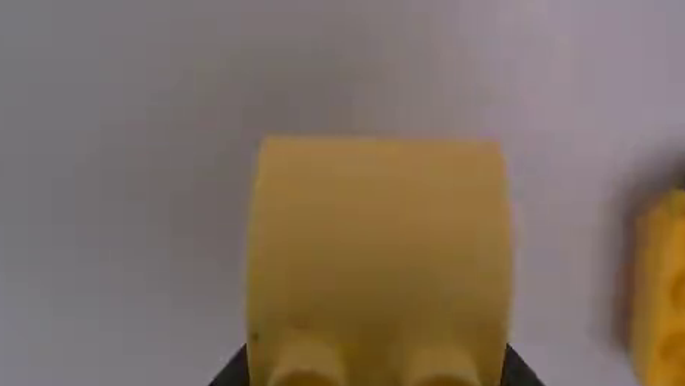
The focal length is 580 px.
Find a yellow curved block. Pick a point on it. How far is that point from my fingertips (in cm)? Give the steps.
Where the fingertips would meet: at (374, 369), depth ≈ 9.5 cm
Yellow curved block: at (380, 258), depth ≈ 7.3 cm
Ahead = object depth - fingertip depth = 7.3 - 9.5 = -2.2 cm
Right of the fingertips ≈ 0.1 cm
Down from the fingertips ≈ -2.2 cm
Straight-line distance = √(ahead² + right² + down²) = √((-2.2)² + 0.1² + (-2.2)²) = 3.1 cm
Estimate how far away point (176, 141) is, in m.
0.130
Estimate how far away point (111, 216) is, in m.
0.136
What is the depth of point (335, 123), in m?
0.129
